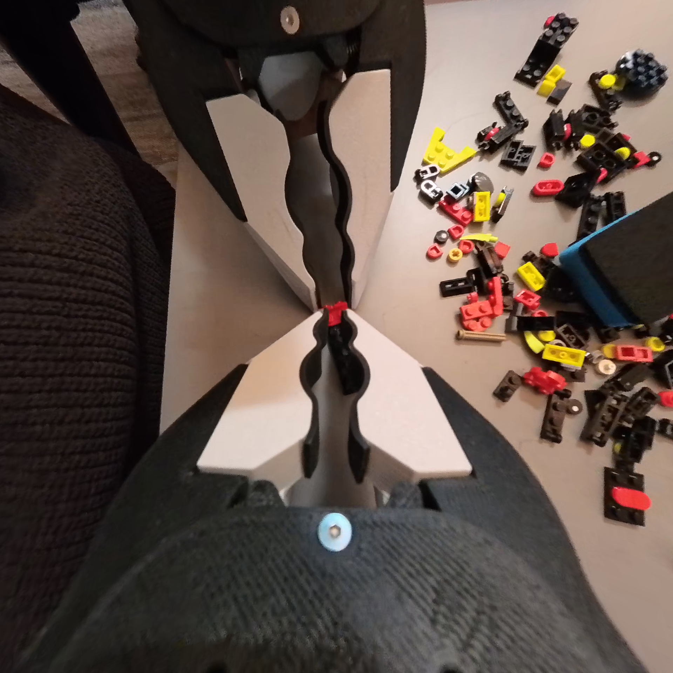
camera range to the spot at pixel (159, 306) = 7.0 inches
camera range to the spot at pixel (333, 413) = 6.2 inches
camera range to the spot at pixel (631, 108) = 7.2 inches
